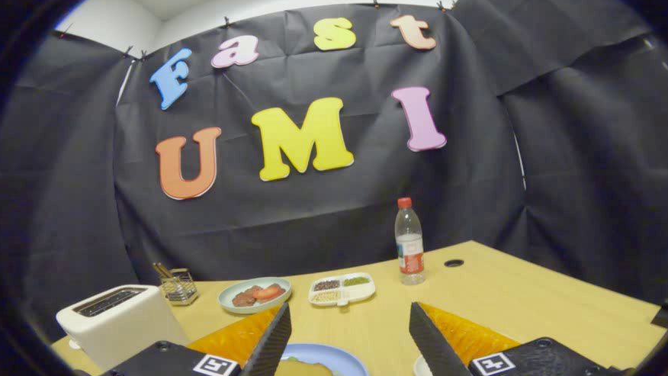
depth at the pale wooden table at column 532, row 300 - 28.2 cm
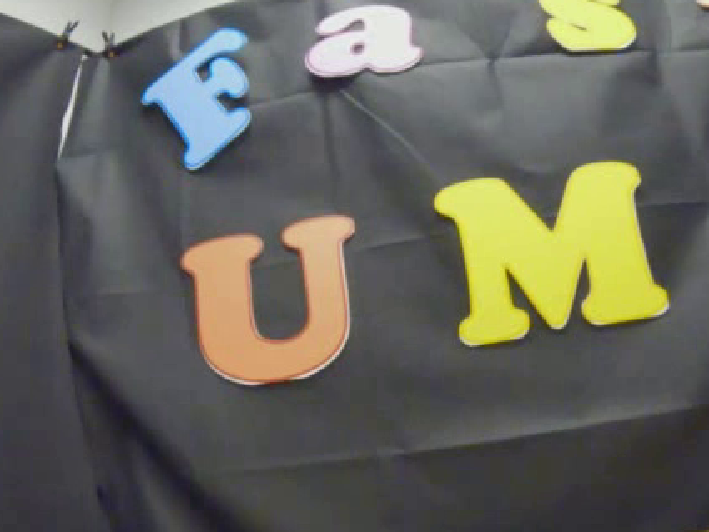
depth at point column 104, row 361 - 89.7 cm
